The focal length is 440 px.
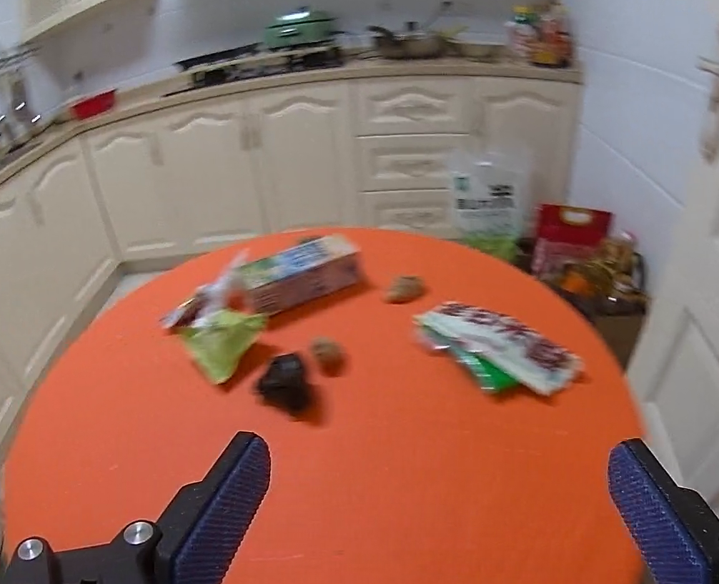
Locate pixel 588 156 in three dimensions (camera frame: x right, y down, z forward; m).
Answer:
(0.763, -0.481, 1.340)

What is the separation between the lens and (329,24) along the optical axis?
1482 mm

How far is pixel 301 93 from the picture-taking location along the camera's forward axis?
57.51 inches

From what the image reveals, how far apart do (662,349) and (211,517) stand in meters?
0.932

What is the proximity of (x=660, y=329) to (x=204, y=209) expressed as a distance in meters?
1.634

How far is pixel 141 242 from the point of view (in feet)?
6.026

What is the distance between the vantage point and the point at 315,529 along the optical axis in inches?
9.06

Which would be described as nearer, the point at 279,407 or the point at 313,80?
the point at 279,407

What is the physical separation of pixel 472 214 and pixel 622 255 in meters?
0.616

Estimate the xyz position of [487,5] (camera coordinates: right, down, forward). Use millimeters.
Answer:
(508, -1297, 1649)

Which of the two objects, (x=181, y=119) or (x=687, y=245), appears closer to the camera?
(x=687, y=245)

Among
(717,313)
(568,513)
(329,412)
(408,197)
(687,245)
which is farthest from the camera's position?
(408,197)

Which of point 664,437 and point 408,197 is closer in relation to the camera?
point 664,437

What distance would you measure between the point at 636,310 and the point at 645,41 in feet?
2.400

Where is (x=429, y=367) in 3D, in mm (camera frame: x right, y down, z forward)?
(52, 56, 330)

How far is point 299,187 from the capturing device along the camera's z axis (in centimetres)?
166.7

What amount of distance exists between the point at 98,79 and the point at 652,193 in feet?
8.381

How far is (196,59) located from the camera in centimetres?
152.4

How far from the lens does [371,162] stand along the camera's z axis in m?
1.589

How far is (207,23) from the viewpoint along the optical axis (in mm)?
1783

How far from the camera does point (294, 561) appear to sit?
8.42 inches

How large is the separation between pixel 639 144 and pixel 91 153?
2004 mm

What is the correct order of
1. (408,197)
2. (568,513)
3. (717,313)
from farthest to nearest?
(408,197) → (717,313) → (568,513)
